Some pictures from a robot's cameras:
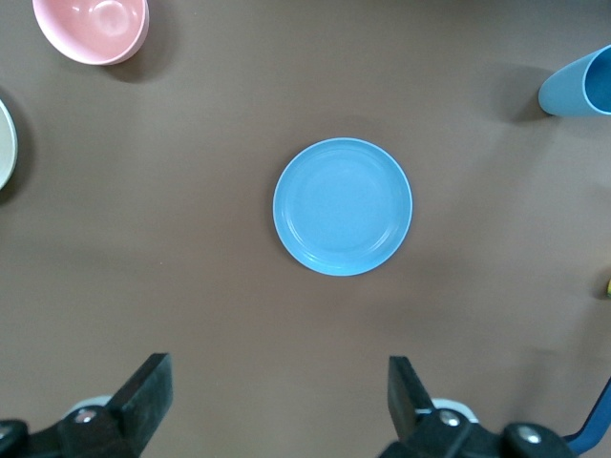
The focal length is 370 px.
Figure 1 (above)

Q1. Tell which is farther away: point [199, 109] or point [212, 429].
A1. Point [212, 429]

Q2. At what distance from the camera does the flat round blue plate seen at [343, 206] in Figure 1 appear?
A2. 54.4cm

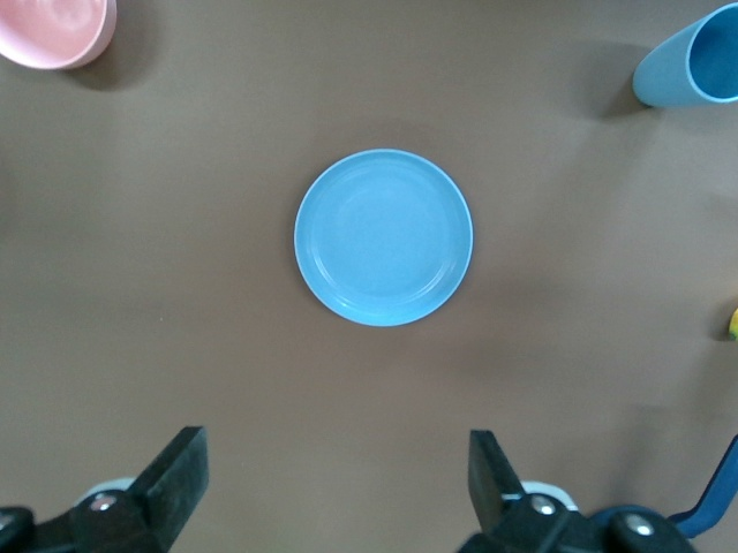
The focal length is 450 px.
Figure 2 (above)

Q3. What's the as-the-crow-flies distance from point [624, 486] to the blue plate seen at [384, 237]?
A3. 46.9cm

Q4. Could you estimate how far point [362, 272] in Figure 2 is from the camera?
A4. 52.3cm

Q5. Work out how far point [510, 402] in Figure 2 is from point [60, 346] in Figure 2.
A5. 56.9cm

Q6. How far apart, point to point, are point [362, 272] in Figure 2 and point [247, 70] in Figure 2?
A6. 25.3cm

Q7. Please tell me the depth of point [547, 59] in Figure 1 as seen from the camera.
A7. 50.9cm

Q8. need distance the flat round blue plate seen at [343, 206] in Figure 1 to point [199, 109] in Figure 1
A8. 24.8cm

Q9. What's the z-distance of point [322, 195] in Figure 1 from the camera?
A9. 54.0cm

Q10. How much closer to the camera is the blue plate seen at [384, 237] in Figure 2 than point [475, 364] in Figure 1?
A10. 8.4cm

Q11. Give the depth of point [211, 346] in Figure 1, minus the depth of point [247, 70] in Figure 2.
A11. 11.5cm

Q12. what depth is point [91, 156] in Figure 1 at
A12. 53.4cm

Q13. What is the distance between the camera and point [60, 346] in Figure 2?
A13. 55.1cm

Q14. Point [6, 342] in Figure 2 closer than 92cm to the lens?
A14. Yes

